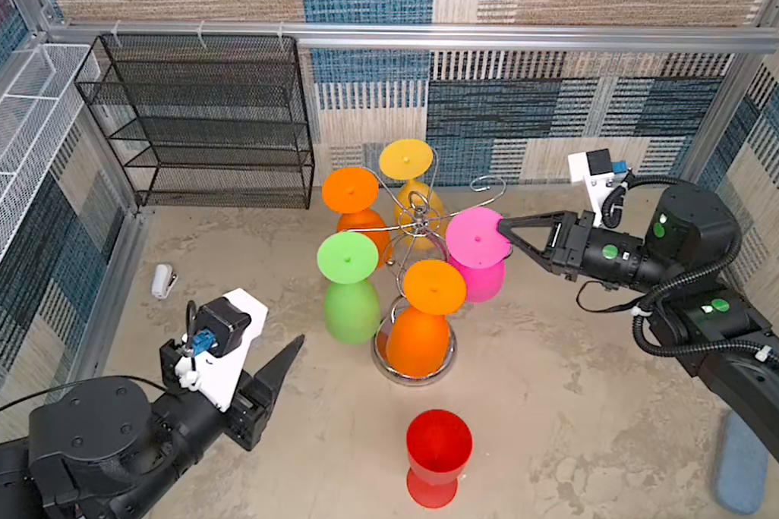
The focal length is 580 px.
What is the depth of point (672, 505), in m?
0.833
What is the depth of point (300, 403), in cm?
94.0
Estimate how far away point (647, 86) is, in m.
1.097
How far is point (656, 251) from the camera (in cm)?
57.7
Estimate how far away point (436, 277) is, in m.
0.687
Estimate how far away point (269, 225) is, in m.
1.184
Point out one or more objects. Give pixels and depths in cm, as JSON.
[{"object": "red wine glass", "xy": [439, 448], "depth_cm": 79.6}, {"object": "black wire mesh shelf", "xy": [195, 121], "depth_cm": 112.6}, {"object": "small white stapler", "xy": [165, 278], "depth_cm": 105.3}, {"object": "chrome wine glass rack", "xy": [418, 379], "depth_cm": 96.4}, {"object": "yellow wine glass", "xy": [421, 217], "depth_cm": 74.1}]
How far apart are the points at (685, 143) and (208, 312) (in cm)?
112.2
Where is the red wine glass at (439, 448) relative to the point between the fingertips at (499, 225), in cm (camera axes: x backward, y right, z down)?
-11.8, -6.1, 30.3
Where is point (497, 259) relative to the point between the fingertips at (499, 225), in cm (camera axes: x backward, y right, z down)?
0.1, -0.3, 4.0
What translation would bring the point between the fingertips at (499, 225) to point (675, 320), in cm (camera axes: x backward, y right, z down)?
12.3, 14.5, 9.6
